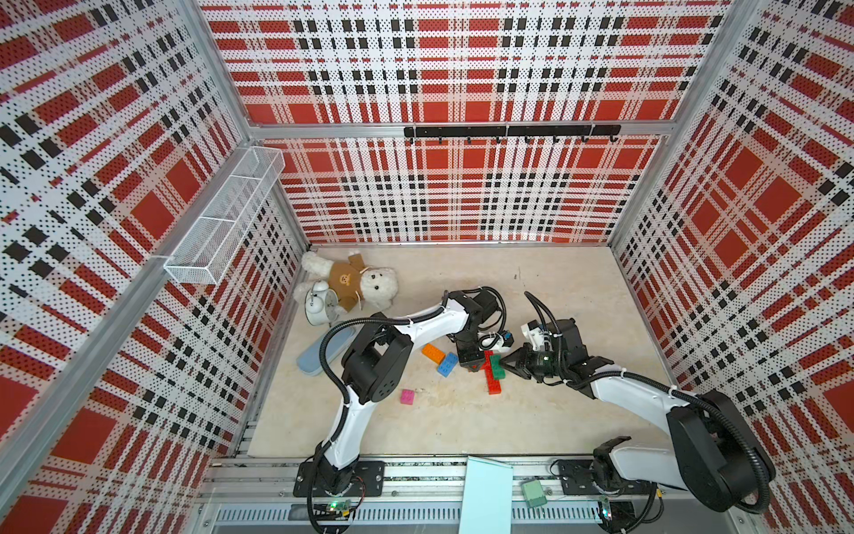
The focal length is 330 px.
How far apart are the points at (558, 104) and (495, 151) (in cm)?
20.8
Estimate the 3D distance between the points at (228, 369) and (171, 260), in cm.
34.8
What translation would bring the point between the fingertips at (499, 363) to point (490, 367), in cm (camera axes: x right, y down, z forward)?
-2.0, 2.1, 3.7
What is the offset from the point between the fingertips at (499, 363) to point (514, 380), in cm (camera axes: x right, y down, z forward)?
4.8, 5.9, 4.6
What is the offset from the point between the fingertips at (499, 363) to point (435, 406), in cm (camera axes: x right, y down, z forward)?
-16.9, 11.6, 0.3
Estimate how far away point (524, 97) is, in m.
0.866
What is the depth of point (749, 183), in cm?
71.8
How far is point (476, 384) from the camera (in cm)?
89.1
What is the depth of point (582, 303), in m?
1.078
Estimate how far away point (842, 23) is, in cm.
54.9
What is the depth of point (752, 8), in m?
0.702
